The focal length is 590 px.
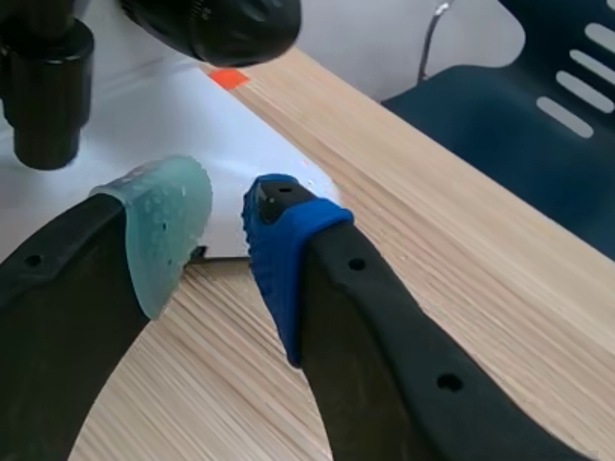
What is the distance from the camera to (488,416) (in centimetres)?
6.3

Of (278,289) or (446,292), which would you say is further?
(446,292)

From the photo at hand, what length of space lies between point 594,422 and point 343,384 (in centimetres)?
25.6

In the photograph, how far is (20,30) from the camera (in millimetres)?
156

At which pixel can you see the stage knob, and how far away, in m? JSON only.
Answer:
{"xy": [47, 100], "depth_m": 0.166}

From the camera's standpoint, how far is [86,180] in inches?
8.85

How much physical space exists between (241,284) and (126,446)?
0.295ft

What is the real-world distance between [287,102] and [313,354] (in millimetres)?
314

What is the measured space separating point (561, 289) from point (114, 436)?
0.833 feet

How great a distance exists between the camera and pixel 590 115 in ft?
3.439

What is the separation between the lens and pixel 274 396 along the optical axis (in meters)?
0.253

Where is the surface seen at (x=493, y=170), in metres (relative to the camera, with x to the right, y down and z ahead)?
(0.289, -0.096, 0.939)

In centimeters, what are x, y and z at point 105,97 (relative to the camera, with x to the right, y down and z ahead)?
(-8.6, -5.6, 24.3)

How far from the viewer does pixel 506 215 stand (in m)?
0.378

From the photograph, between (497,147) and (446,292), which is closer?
(446,292)

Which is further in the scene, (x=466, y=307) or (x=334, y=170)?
(x=334, y=170)

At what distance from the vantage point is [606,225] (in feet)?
3.047

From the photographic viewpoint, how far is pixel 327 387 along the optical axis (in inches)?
3.66
